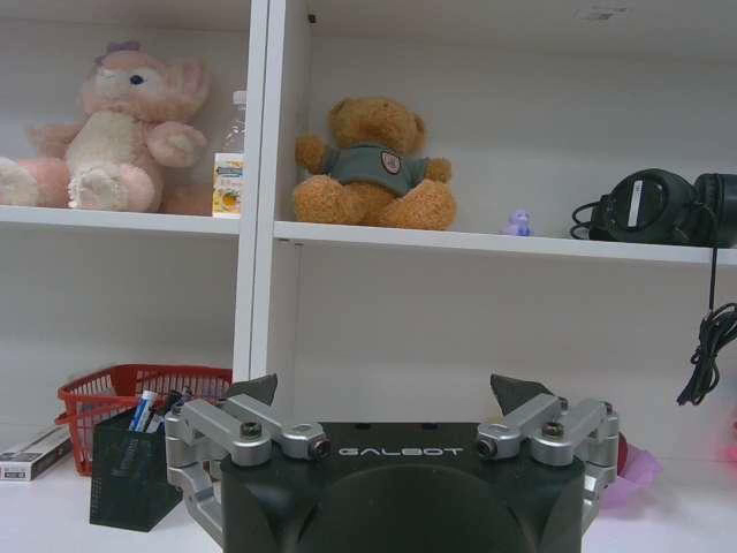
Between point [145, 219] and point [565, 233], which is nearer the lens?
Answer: point [145, 219]
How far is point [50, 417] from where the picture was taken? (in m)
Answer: 0.758 metres
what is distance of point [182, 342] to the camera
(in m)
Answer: 0.756 metres
